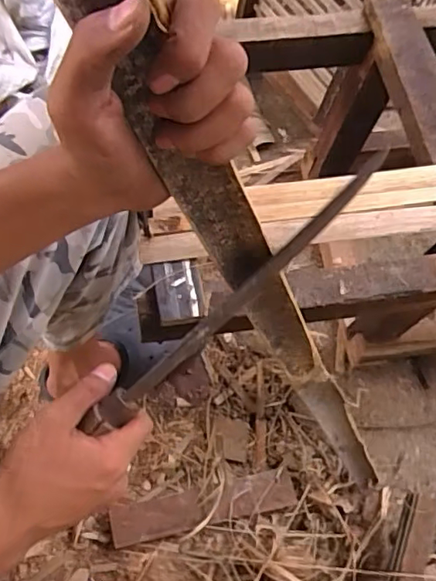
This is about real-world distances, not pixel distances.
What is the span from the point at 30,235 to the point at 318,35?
1.891ft

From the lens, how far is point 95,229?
0.49 meters

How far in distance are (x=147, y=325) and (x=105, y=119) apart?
0.35 meters

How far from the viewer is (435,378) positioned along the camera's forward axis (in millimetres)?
940

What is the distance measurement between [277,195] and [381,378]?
0.47 meters

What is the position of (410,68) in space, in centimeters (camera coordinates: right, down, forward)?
(23.6, -27.5, 72.0)

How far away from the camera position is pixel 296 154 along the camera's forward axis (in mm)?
1104

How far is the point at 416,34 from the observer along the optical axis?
750 millimetres

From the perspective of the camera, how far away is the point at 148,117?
0.901 ft

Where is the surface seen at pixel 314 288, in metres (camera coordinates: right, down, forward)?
(0.102, -0.001, 0.603)

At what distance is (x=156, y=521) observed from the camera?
2.497 ft

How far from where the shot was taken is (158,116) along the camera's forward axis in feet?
0.89

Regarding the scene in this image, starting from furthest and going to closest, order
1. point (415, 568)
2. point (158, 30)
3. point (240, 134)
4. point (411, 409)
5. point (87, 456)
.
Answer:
point (411, 409) → point (415, 568) → point (87, 456) → point (240, 134) → point (158, 30)

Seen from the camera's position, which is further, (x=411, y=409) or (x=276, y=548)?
(x=411, y=409)

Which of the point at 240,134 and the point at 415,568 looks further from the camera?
the point at 415,568

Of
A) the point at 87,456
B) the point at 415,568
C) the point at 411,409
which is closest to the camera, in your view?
the point at 87,456

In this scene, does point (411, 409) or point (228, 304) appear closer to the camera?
point (228, 304)

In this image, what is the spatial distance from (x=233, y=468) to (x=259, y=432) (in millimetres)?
71

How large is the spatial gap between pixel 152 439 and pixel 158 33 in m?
0.73

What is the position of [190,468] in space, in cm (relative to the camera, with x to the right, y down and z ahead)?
(-4.6, 28.4, 85.0)

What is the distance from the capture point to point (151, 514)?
0.77 metres

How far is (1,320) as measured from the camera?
0.47m

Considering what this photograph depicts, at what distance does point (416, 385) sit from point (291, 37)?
1.899 feet
